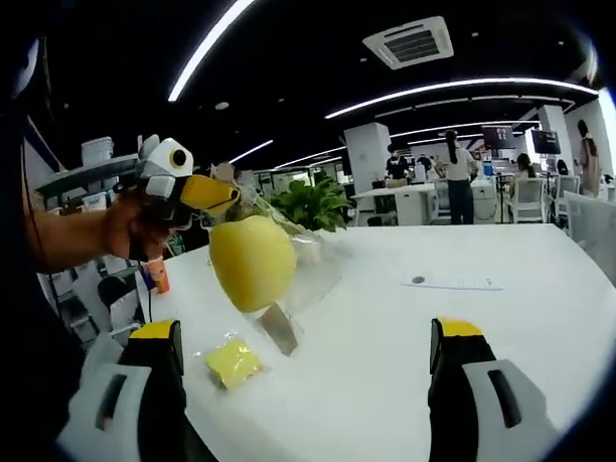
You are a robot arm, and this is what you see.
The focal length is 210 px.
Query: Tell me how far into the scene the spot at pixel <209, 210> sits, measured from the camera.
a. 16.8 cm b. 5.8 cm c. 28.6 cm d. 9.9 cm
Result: a
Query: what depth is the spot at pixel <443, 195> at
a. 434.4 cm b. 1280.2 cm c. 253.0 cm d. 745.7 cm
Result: c
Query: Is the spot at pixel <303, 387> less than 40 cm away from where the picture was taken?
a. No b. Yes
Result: b
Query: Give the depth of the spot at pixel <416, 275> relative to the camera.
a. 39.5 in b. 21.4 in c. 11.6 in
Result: b
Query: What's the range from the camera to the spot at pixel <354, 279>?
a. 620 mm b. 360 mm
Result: a
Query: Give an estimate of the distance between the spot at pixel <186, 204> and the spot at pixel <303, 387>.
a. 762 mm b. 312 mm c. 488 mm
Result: b
